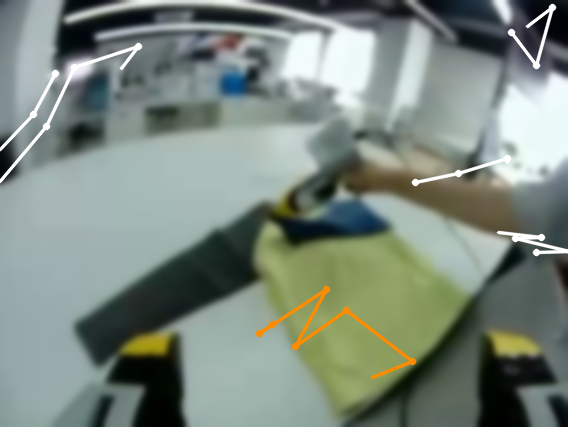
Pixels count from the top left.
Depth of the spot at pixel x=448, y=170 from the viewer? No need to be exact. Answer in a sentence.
Along the camera's viewing axis, the spot at pixel x=448, y=170 is 2.1 m out.

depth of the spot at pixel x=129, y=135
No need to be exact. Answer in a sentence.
Seen from the camera, the spot at pixel x=129, y=135 lies at a depth of 2.0 m.

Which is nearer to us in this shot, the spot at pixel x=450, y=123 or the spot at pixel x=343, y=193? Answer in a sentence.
In the depth comparison of the spot at pixel x=450, y=123 and the spot at pixel x=343, y=193, the closer one is the spot at pixel x=343, y=193.

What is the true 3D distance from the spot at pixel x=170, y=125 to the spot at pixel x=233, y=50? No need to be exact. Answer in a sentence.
A straight line from the spot at pixel x=170, y=125 to the spot at pixel x=233, y=50 would be 2.6 m long.

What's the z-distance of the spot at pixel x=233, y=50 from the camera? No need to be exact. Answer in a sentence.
In camera coordinates, the spot at pixel x=233, y=50 has a depth of 5.0 m.

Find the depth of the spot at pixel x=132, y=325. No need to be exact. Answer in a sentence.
As far as I can tell, the spot at pixel x=132, y=325 is 0.3 m from the camera.

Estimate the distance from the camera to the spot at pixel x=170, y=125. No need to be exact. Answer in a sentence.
Relative to the camera, the spot at pixel x=170, y=125 sits at a depth of 4.0 m.

